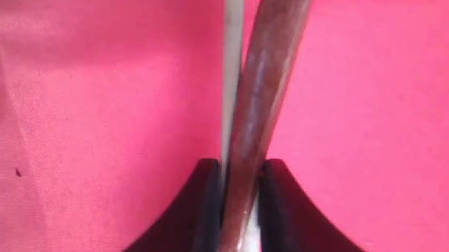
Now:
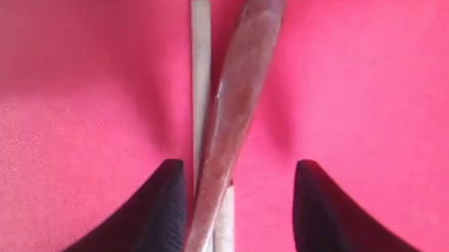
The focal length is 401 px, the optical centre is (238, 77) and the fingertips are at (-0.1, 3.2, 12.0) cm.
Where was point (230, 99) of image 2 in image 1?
[257, 71]
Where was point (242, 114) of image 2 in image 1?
[269, 90]
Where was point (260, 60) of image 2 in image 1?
[286, 30]
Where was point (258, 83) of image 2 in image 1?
[285, 55]
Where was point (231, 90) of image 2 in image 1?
[259, 65]
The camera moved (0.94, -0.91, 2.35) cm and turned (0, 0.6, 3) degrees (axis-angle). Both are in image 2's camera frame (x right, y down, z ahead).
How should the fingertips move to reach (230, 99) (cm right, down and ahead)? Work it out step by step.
In image 1: (257, 71)
Lens distortion: small
Corrected for the turn = (257, 71) rotated by (0, -0.6, -3) degrees = (252, 70)
Disparity in y = 70 − 99 = -29 px
Pixels from centre = 70 − 77 = -7 px
Depth = (focal length × move down − pixels from centre × move ahead) / disparity = (401 × (-0.91) − (-7) × 2.35) / (-29) = (-364.91 − (-16.45)) / (-29) = -348.46 / (-29) = 12.0 cm
Right of the camera = (x − centre x) × depth / focal length = (230 − 238) × 12.0 / 401 = -0.2 cm
Down from the camera = (y − centre y) × depth / focal length = (99 − 77) × 12.0 / 401 = 0.7 cm
Offset = (right, down, depth) − fingertips = (-0.2, 0.7, 12.0) − (-0.1, 3.2, 12.0) = (-0.1, -2.5, 0.0) cm
If I closed now, would that point be between the fingertips? no
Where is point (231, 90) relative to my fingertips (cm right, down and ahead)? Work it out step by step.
In image 1: (259, 65)
Lens distortion: small
Corrected for the turn = (259, 65) rotated by (0, -0.6, -3) degrees = (254, 64)
Disparity in y = 64 − 90 = -26 px
Pixels from centre = 64 − 77 = -13 px
Depth = (focal length × move down − pixels from centre × move ahead) / disparity = (401 × (-0.91) − (-13) × 2.35) / (-26) = (-364.91 − (-30.55)) / (-26) = -334.36 / (-26) = 12.9 cm
Right of the camera = (x − centre x) × depth / focal length = (231 − 238) × 12.9 / 401 = -0.2 cm
Down from the camera = (y − centre y) × depth / focal length = (90 − 77) × 12.9 / 401 = 0.4 cm
Offset = (right, down, depth) − fingertips = (-0.2, 0.4, 12.9) − (-0.1, 3.2, 12.0) = (-0.1, -2.8, 0.9) cm
If I closed now, would that point be between the fingertips? no
